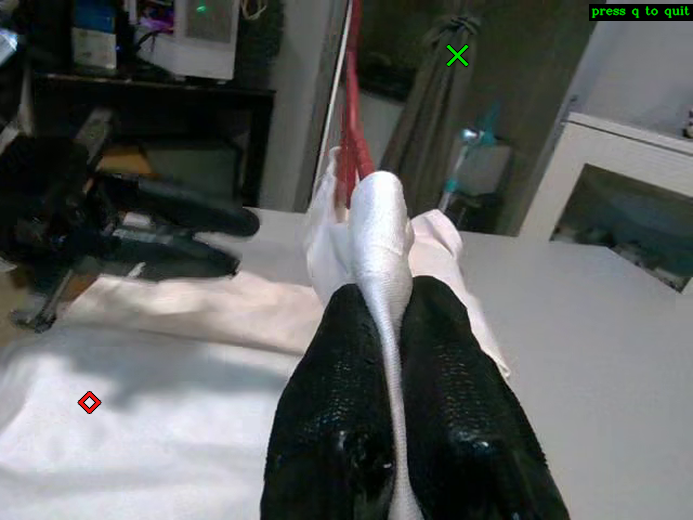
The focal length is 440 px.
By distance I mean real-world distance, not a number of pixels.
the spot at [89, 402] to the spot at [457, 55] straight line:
123.2 centimeters.
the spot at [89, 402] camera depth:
22.6 centimeters.
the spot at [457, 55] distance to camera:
119.1 centimeters.
